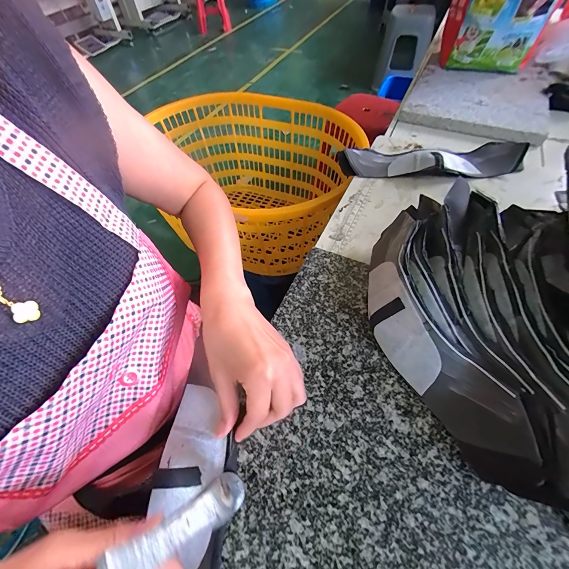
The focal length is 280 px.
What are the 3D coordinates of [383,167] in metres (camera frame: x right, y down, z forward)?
(0.184, -0.218, 0.520)

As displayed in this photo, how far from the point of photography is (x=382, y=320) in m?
0.30

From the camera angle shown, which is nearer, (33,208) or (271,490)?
(33,208)

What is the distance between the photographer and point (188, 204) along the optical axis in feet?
1.17

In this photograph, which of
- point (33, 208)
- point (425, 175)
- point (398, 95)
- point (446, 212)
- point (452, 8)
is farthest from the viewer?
point (398, 95)

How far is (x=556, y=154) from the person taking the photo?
0.57m

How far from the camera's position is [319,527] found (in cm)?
23.5

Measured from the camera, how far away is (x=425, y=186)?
492 mm

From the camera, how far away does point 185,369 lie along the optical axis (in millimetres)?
345

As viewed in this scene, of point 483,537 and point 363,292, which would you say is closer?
point 483,537

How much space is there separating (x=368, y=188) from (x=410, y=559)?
478 mm

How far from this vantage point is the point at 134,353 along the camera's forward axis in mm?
247

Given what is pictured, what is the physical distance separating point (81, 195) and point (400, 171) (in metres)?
0.48

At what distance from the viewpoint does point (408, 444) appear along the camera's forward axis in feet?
0.86

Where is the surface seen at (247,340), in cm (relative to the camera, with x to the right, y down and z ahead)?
(-3.3, 4.9, 24.5)

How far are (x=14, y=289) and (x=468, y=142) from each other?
789mm

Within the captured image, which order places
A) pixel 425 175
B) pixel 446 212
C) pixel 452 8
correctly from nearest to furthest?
pixel 446 212
pixel 425 175
pixel 452 8

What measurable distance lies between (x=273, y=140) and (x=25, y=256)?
857 millimetres

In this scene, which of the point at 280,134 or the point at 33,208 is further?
the point at 280,134

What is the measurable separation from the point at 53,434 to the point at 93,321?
0.253ft

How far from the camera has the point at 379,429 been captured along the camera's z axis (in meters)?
0.27

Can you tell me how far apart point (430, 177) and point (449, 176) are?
0.03m

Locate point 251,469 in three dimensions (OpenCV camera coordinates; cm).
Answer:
(-3.1, 17.2, 26.0)
